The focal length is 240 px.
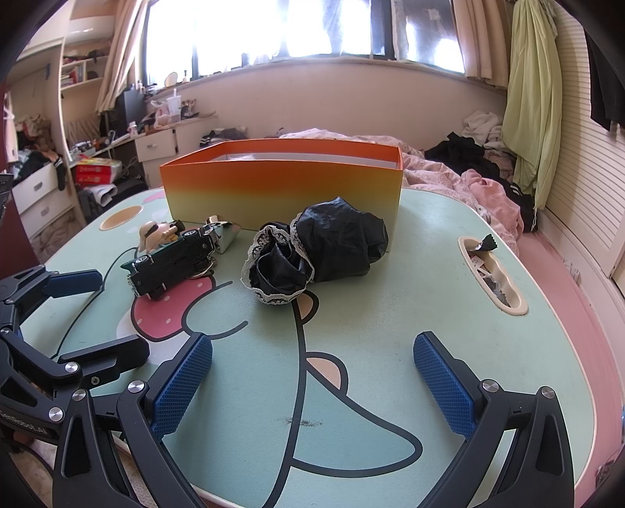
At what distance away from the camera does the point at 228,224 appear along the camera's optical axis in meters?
0.18

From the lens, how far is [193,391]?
81mm

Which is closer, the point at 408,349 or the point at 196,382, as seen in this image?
the point at 196,382

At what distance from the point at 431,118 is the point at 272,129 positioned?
2.732 feet

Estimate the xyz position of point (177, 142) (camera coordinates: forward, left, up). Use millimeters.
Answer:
(982, 681, 625)

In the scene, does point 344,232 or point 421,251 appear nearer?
point 344,232

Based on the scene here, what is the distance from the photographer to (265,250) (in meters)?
0.14

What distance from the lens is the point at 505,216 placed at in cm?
44.9

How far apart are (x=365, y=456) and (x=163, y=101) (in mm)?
1759

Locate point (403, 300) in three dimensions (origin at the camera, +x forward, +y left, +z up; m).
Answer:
(0.137, -0.055, -0.020)

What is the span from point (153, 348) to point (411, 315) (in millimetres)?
145

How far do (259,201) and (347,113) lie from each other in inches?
44.56

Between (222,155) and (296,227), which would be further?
(222,155)

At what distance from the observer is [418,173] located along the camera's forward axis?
1.825ft

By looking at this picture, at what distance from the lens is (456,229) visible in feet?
0.71

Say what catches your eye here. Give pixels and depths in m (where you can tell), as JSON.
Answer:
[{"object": "orange-to-yellow box", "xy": [281, 188], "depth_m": 0.172}, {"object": "crumpled black lace-trimmed cloth", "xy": [316, 254]}, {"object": "teal toy car", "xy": [172, 262], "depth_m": 0.141}, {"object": "green cartoon table", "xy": [410, 293], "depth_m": 0.142}]

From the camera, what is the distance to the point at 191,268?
154 millimetres

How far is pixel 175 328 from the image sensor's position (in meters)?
0.12
